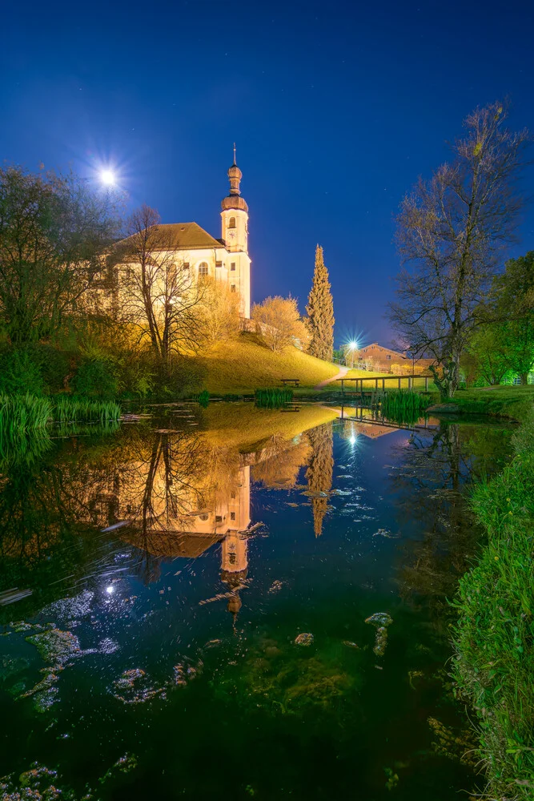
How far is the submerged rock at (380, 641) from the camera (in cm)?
281.8
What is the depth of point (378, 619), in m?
3.078
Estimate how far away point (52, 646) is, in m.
2.764
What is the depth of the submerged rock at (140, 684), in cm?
235.0
